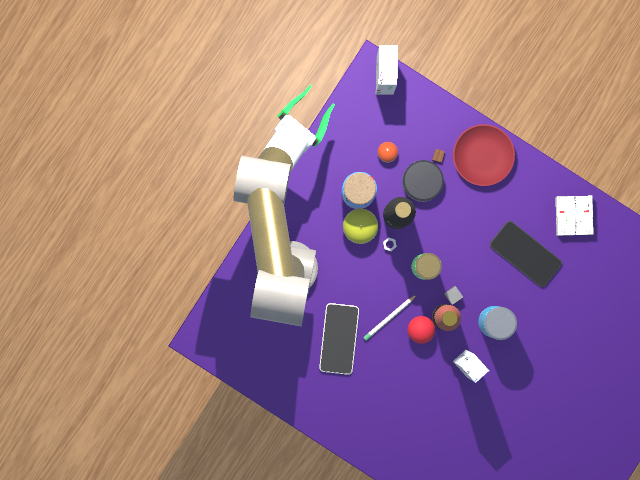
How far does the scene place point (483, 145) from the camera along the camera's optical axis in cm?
317.4

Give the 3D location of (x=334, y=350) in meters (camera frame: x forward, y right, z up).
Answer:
(3.159, 0.030, -0.230)

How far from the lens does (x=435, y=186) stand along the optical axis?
3.141 meters

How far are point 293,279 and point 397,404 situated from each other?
0.564 metres

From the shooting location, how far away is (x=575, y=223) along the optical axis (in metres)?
3.149

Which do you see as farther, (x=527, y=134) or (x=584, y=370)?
(x=527, y=134)

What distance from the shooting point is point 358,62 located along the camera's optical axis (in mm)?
3183

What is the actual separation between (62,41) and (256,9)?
50.5cm

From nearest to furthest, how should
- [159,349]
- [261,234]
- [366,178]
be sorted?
1. [261,234]
2. [366,178]
3. [159,349]

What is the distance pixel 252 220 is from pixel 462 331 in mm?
611

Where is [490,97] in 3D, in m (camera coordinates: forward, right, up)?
(3.901, 0.438, 0.366)

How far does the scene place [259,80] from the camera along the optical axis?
3902 millimetres

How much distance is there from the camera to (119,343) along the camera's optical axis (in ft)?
12.748

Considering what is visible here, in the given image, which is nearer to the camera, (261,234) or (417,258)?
(261,234)

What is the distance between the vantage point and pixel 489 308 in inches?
122.40

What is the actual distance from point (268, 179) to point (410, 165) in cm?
45.0

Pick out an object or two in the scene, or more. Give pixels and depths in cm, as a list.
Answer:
- phone (339, 338): 316.0 cm
- bottle (399, 212): 294.4 cm

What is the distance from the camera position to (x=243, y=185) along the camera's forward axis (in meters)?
2.799
